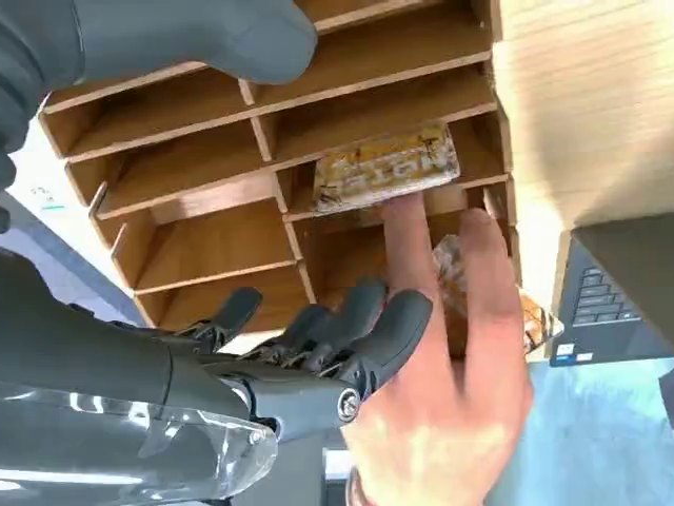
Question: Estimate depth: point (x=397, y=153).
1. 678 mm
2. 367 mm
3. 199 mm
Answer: 3.

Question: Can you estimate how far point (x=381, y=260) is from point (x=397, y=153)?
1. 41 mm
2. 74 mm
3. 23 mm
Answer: 2.

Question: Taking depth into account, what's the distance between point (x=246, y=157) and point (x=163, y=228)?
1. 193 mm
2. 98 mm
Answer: 2.

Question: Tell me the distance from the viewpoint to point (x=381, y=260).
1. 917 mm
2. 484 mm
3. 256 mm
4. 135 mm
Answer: 3.

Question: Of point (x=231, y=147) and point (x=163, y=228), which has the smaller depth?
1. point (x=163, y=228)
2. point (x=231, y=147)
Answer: 2.

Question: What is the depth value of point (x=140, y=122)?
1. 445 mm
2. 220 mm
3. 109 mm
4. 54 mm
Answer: 2.

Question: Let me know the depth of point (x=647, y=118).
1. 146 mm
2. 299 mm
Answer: 2.

